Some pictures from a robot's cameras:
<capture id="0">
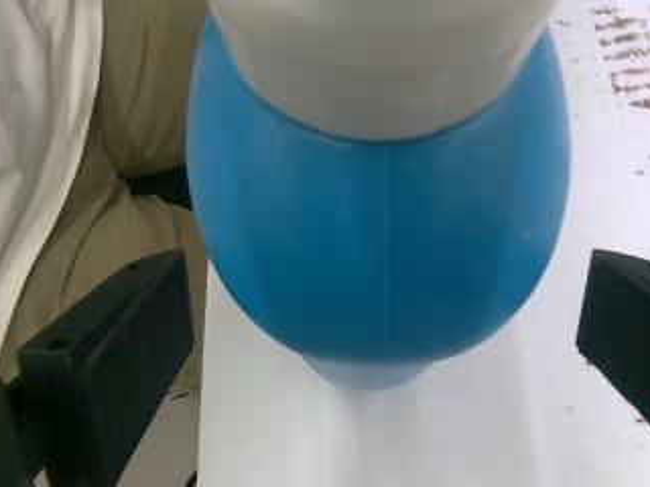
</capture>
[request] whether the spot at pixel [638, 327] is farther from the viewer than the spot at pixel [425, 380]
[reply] no
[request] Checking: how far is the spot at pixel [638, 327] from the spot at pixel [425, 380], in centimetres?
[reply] about 13.2 cm
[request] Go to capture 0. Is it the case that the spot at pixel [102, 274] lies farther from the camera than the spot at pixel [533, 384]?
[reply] yes
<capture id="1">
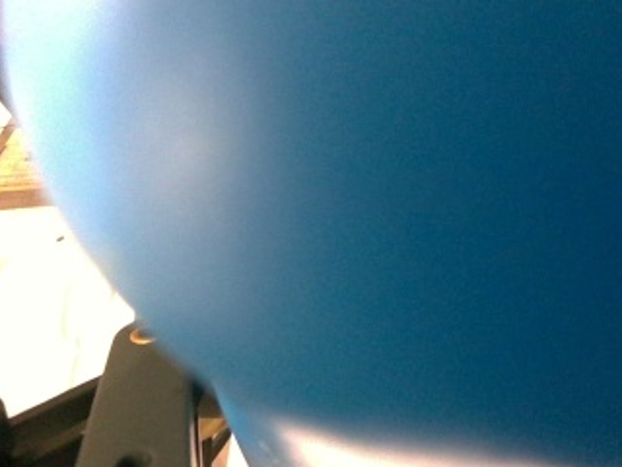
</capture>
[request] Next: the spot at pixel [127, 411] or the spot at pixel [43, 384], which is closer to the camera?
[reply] the spot at pixel [127, 411]
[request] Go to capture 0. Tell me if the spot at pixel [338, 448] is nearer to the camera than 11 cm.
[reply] no
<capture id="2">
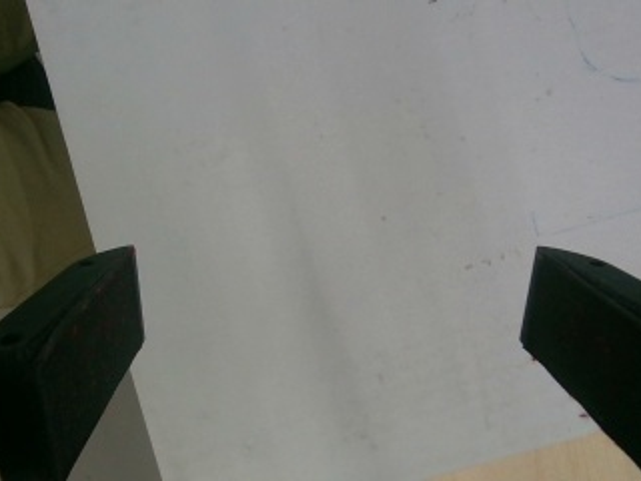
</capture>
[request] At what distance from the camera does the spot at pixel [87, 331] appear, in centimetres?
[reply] about 7.0 cm
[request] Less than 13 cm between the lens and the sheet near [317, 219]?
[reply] no
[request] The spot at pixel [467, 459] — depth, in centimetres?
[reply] about 26.3 cm
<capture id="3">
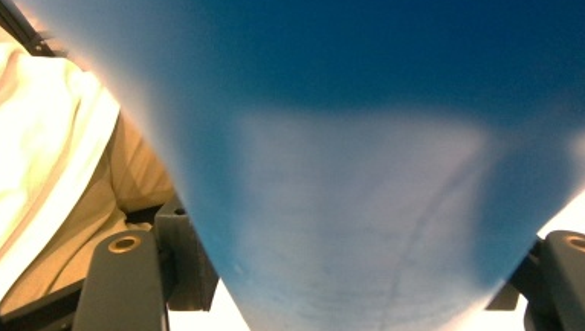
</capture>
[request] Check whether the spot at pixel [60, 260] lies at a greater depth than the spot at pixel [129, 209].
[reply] no
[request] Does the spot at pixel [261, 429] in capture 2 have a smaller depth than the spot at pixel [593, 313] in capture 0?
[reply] no
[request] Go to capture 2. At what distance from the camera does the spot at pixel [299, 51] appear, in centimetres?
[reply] about 24.7 cm
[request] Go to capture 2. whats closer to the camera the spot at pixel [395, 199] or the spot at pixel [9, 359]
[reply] the spot at pixel [9, 359]
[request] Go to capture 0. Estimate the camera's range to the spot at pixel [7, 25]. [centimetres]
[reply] about 33.7 cm
